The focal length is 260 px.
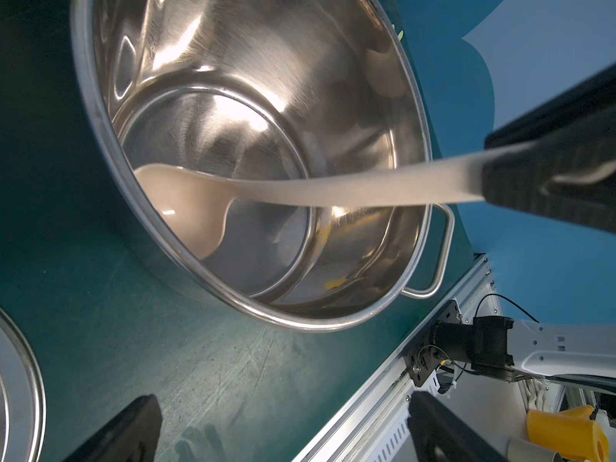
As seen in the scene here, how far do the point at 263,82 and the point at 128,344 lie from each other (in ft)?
0.968

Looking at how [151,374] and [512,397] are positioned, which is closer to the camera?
[151,374]

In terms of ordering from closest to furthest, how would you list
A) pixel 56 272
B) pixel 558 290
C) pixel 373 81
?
1. pixel 56 272
2. pixel 373 81
3. pixel 558 290

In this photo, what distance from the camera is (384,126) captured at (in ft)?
0.923

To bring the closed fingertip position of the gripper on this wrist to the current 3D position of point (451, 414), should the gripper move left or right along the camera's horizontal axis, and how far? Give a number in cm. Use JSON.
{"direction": "right", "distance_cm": 5.1}

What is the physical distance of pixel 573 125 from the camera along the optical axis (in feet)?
0.245

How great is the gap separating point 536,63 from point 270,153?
53.6 cm

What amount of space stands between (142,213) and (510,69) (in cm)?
70.3

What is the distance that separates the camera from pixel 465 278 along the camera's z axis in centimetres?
62.5

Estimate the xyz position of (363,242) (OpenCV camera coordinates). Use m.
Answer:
(0.060, 0.013, 0.295)

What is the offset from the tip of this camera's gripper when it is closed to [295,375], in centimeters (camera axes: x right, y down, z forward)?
(-0.9, 11.7, 23.0)

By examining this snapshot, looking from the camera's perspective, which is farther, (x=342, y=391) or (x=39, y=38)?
(x=342, y=391)

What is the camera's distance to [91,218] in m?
0.214

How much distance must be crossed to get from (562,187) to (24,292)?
1.035 ft

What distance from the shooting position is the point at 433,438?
0.075 meters

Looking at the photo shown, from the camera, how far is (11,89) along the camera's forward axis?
0.194m

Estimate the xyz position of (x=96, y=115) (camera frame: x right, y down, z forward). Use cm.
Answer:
(-7.9, -4.0, 9.2)

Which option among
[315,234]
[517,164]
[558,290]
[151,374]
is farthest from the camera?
[558,290]

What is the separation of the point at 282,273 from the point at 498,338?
13.31 inches

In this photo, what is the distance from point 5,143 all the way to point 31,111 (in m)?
0.033

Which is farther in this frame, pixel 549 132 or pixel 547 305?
pixel 547 305

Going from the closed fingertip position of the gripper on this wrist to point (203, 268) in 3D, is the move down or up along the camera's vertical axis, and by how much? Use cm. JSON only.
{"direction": "up", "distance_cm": 4.1}

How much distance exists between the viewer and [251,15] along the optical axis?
241 millimetres

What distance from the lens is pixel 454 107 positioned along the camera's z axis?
63.2 cm

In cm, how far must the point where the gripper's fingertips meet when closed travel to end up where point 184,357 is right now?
20.2

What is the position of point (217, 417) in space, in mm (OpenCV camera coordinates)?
(-96, 184, 256)

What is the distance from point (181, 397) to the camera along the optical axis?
237 mm
